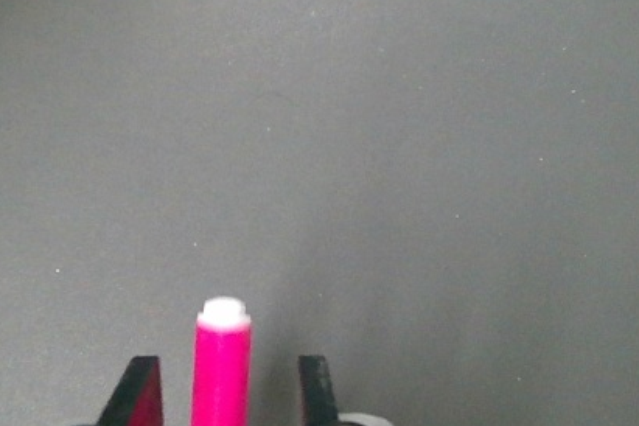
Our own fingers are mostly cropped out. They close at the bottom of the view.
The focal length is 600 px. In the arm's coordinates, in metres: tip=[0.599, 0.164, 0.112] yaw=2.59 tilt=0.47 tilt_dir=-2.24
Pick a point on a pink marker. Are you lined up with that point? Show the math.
Pink marker: at (219, 415)
Going straight down, the gripper lands at: (229, 416)
Offset right in the picture ≈ -0.002 m
Offset up in the picture ≈ 0.000 m
Picture right, in the arm's axes = (cos(yaw), sin(yaw)) = (cos(2.59), sin(2.59)) = (-0.852, 0.524)
Picture up, in the arm's axes = (-sin(yaw), cos(yaw)) = (-0.524, -0.852)
Move = offset right * picture right + offset up * picture up = -0.002 * (-0.852, 0.524) + 0.000 * (-0.524, -0.852) = (0.002, -0.001) m
Goal = tip + move = (0.599, 0.164) + (0.002, -0.001) = (0.601, 0.163) m
Length of the move = sqrt(0.002^2 + (-0.001)^2) = 0.002 m
Lined up (within 0.02 m)? 0.002 < 0.02, so yes
